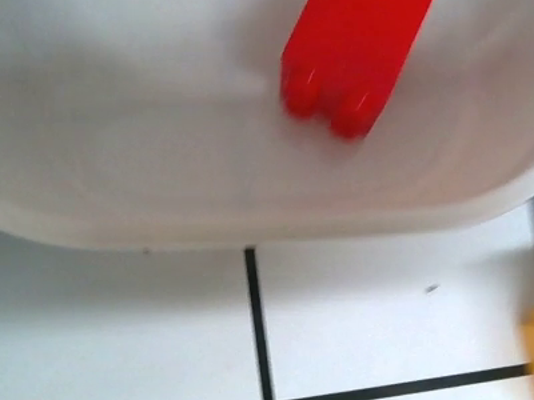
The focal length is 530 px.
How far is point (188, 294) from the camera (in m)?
0.169
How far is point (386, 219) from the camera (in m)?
0.110
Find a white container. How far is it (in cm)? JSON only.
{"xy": [92, 107], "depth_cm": 16.8}
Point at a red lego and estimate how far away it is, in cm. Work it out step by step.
Pixel: (362, 18)
Edges: (298, 21), (402, 67)
Span in pixels = √((402 - 298)² + (67 - 21)²) = 114 px
True span ≈ 3.1 cm
Distance from the camera = focal length × true span / span in pixels = 530 × 3.1 / 114 = 14.4 cm
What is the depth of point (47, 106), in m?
0.166
